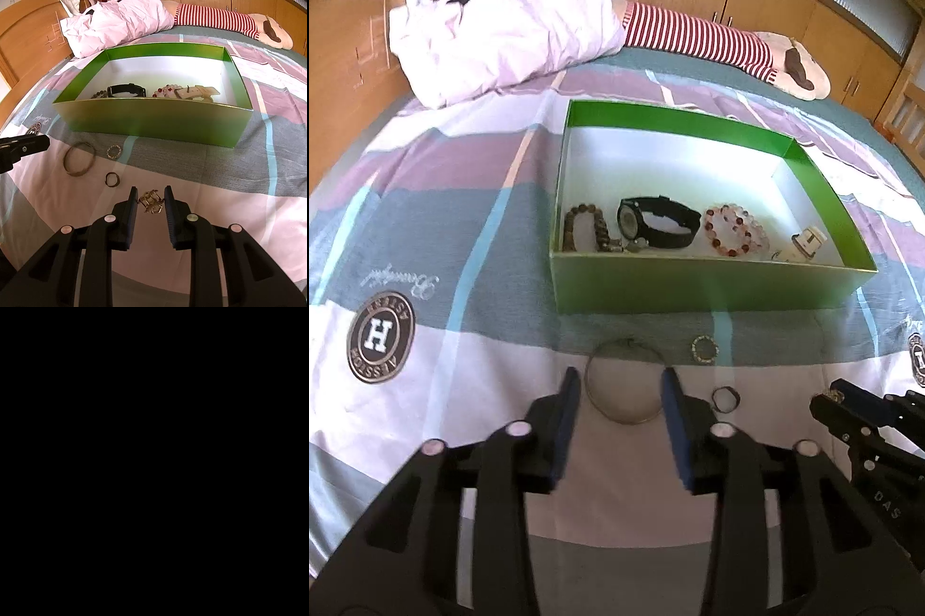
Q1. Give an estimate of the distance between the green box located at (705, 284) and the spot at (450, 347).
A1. 18 cm.

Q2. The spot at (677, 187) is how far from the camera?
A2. 28 cm.

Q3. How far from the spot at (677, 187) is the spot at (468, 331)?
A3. 24 cm.

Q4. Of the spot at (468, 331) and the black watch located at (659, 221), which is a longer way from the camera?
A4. The black watch located at (659, 221).

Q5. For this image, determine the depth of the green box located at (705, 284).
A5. 18 cm.

